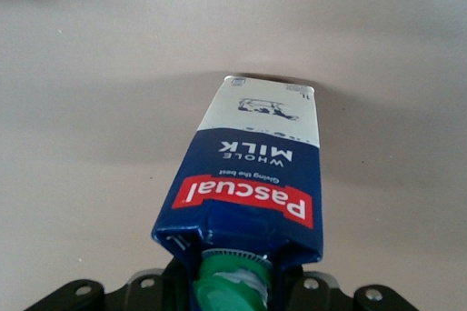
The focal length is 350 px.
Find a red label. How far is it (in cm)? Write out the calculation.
Location: (290, 201)
Endpoints: (180, 189), (312, 208)
Size in the image = √((312 - 180)² + (208 - 189)²) = 133 px
Physical size ≈ 5.4 cm
Distance from the camera = focal length × physical size / size in the image = 350 × 5.4 / 133 = 14.2 cm
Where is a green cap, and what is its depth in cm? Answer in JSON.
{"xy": [233, 305], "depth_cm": 11.9}
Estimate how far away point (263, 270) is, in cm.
12.5
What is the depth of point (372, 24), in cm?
29.1
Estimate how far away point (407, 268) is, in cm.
38.6
